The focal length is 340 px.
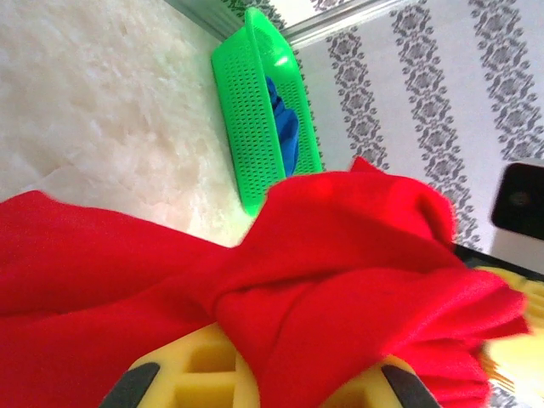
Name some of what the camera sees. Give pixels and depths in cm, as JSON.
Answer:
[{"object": "green basket", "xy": [264, 111], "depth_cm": 51.2}]

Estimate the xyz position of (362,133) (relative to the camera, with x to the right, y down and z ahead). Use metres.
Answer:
(0.206, -0.158, 0.717)

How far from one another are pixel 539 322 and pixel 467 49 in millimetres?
657

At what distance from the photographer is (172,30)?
486mm

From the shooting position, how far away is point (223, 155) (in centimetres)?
55.2

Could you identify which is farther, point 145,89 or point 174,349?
point 145,89

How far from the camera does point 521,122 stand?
60.5 cm

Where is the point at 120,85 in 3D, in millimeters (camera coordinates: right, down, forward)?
(-163, -135, 369)

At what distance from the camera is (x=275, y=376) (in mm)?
62

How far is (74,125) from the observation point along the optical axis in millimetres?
305

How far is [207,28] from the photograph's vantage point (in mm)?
593

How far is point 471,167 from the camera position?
2.109 feet

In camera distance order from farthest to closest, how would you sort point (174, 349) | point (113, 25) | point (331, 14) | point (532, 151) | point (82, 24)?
1. point (331, 14)
2. point (532, 151)
3. point (113, 25)
4. point (82, 24)
5. point (174, 349)

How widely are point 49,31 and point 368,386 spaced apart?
37.7 centimetres

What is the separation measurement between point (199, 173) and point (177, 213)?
0.277 feet

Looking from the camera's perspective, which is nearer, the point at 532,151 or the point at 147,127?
the point at 147,127

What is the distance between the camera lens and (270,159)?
517mm

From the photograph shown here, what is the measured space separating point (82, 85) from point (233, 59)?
0.278m
